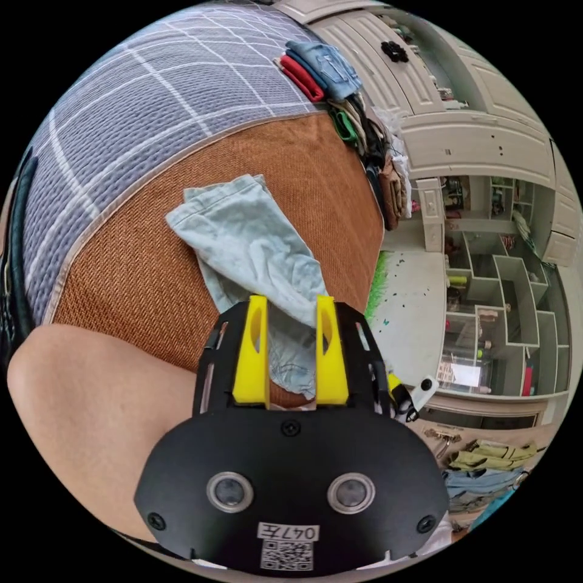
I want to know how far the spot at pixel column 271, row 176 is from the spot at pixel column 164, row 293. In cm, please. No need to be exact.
37 cm
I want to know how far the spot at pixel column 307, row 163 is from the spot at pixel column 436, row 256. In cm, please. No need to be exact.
266 cm
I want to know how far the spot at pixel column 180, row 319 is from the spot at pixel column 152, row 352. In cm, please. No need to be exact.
7 cm
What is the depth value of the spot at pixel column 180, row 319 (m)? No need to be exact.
0.25 m
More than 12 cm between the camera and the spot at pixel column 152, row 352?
yes
